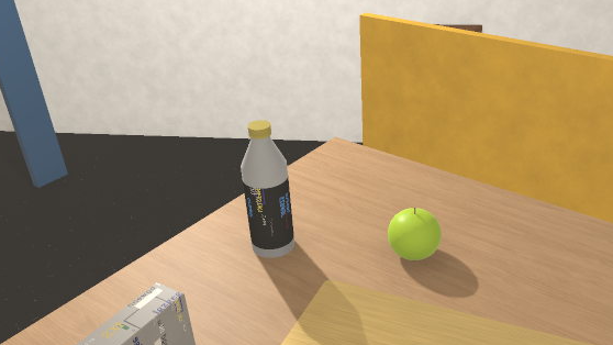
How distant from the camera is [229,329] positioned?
2.545ft

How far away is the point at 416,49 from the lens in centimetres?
113.3

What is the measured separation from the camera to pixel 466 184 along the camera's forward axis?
1029 millimetres

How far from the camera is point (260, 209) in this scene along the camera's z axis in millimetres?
854

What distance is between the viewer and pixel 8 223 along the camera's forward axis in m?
2.717

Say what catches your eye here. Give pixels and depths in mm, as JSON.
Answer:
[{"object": "bottle", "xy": [267, 193], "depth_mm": 840}]

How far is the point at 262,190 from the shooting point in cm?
83.8

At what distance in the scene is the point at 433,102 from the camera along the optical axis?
115.8 centimetres

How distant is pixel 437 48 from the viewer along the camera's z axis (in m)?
1.103
